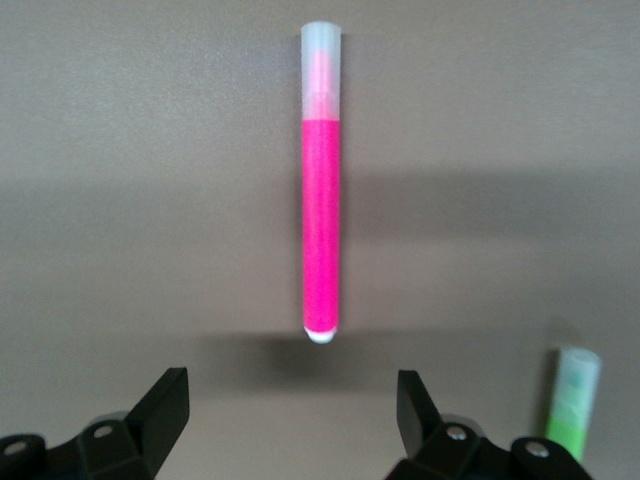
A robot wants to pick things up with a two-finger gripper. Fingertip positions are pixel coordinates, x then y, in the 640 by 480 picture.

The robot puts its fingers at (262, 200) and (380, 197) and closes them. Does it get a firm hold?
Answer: Yes

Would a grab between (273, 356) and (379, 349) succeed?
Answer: No

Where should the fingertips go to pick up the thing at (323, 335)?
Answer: [[277, 196], [364, 196]]

